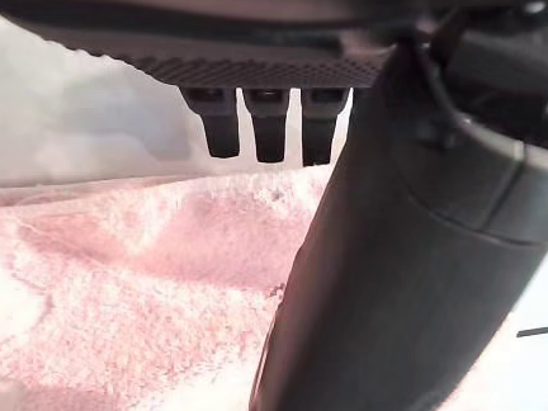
In this image, the depth of point (114, 75) is roughly 8.7in.
Along the camera's viewing axis, point (176, 218) is 8.0in out.
Depth-wise, of point (423, 240) and point (38, 277), the nearer is point (423, 240).
From the viewpoint of this photo, point (481, 306) is 2.5in away.
Comparing point (232, 194) with point (388, 213), the object at greater depth is point (232, 194).
Point (114, 75) and point (232, 194) are 3.9in apart.
